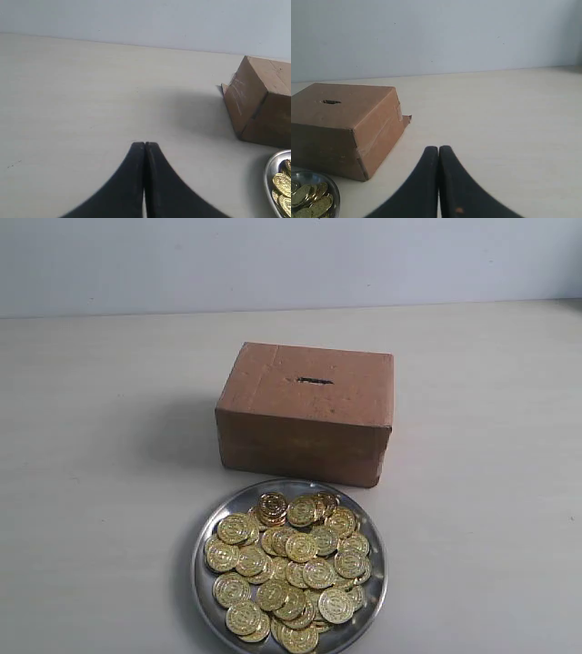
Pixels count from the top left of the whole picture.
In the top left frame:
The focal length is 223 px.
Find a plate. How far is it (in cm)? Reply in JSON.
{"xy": [269, 170], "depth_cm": 33.9}
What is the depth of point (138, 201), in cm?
6.6
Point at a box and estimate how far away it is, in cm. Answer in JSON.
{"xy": [259, 106], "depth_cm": 35.7}
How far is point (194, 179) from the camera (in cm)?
32.2
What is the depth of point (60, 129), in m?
0.36
